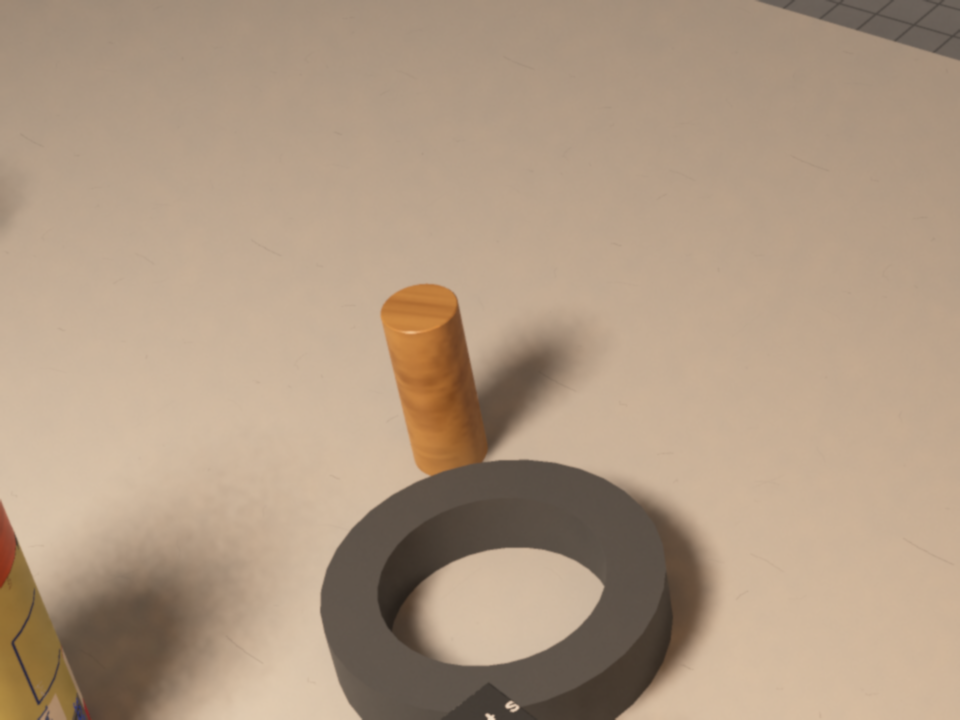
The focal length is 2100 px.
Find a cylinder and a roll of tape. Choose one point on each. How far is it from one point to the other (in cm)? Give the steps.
Cylinder: pixel (434, 377), depth ≈ 73.4 cm
Roll of tape: pixel (480, 524), depth ≈ 72.4 cm
Offset across the image ≈ 5.3 cm
Depth offset = 73.4 − 72.4 = 1.0 cm
Total distance = √(offset across the image² + depth offset²) = √(5.3² + 1.0²) = 5.4 cm
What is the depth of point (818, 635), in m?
0.679
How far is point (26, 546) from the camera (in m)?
0.771
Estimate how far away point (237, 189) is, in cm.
93.2
